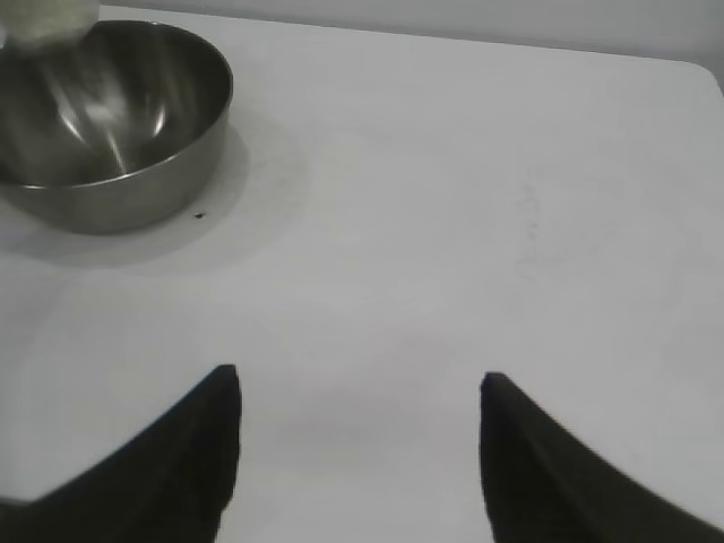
**Is the spot at pixel (311, 484) or is the spot at pixel (559, 191) the farther one from the camera?**
Looks like the spot at pixel (559, 191).

**At what distance from the camera does the spot at pixel (307, 68) appear?**
About 54.3 cm from the camera.

**Please report the distance between the lens and the spot at pixel (91, 63).**
It's roughly 44.3 cm from the lens.

**Distance of the spot at pixel (451, 514) from the lens?**
30.7 cm from the camera.

**Guess how far the spot at pixel (10, 248) is from the lens.**
41.2 cm or so.

